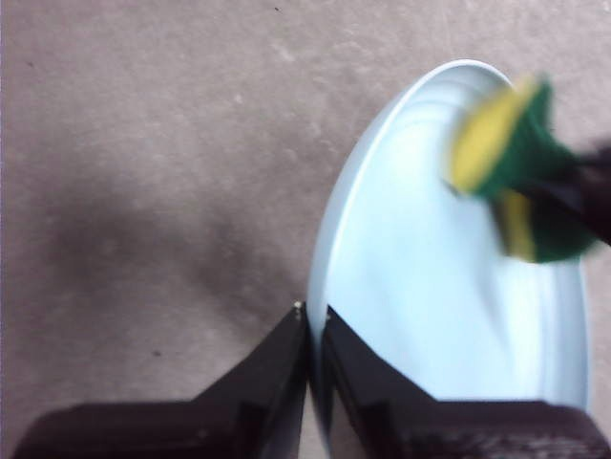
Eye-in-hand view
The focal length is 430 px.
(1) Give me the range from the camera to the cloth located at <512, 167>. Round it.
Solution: About 8 in.
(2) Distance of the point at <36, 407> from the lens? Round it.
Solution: Roughly 10 in.
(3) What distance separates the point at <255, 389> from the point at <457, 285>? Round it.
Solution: Around 5 in, point to point.
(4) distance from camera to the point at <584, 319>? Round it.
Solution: I'd say 9 in.
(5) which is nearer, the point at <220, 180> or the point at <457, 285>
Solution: The nearer one is the point at <457, 285>.
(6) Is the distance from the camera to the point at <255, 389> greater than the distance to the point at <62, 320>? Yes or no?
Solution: No.
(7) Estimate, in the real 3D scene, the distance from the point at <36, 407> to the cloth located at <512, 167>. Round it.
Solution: Around 11 in, point to point.
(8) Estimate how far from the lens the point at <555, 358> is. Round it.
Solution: The camera is 9 in from the point at <555, 358>.
